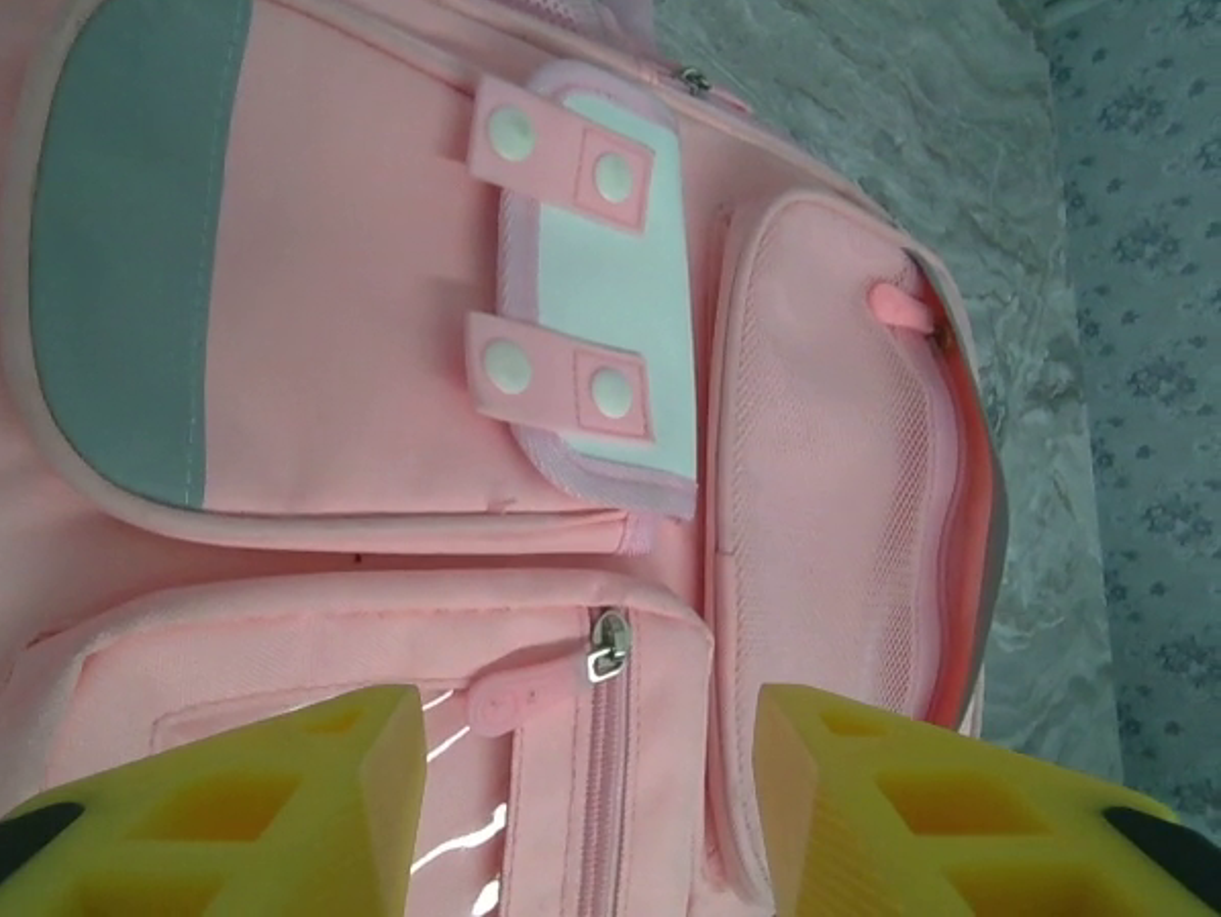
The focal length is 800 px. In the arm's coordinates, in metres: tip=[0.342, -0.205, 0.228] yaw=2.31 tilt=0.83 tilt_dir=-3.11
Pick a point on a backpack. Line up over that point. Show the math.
Backpack: pixel (388, 329)
Spot straight below the gripper: (349, 654)
Gap right in the picture ≈ 0.007 m
Gap up in the picture ≈ 0.068 m
Picture right, in the arm's axes = (cos(yaw), sin(yaw)) = (cos(2.31), sin(2.31)) = (-0.674, 0.739)
Picture up, in the arm's axes = (-sin(yaw), cos(yaw)) = (-0.739, -0.674)
Move = gap right · picture right + gap up · picture up = 0.007 · (-0.674, 0.739) + 0.068 · (-0.739, -0.674) = (-0.055, -0.041) m
New position = tip + move = (0.342, -0.205) + (-0.055, -0.041) = (0.287, -0.246) m
Distance to move = √((-0.055)² + (-0.041)²) = 0.069 m
Lined up before moving (within 0.02 m)? 0.069 ≥ 0.02, so no
